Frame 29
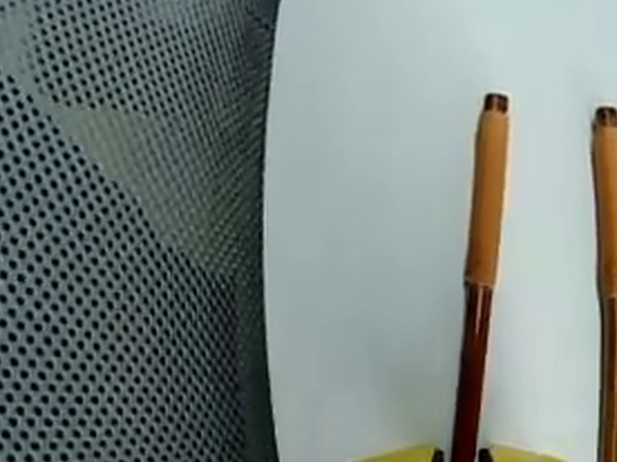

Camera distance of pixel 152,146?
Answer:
Approximately 0.145 m
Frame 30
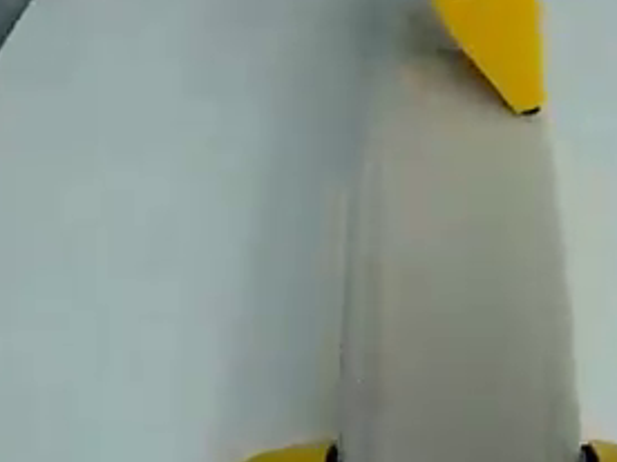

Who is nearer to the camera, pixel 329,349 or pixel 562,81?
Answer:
Pixel 329,349
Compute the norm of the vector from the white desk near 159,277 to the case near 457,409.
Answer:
Approximately 0.109 m
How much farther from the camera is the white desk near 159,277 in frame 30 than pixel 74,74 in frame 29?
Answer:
0.037 m
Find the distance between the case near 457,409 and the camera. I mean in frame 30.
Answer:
Approximately 0.095 m
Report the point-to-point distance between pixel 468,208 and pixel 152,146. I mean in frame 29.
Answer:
Approximately 0.100 m
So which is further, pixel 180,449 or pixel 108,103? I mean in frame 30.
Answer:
Pixel 108,103
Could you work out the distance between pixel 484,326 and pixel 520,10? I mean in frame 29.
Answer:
Approximately 0.117 m
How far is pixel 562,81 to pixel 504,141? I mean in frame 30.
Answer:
Approximately 0.067 m
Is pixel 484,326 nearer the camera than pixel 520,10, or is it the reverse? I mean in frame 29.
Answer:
Pixel 484,326
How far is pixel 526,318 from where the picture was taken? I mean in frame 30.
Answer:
Approximately 0.102 m
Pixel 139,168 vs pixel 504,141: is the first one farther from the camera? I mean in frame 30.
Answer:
Yes
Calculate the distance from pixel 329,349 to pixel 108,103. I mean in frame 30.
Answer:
Approximately 0.148 m
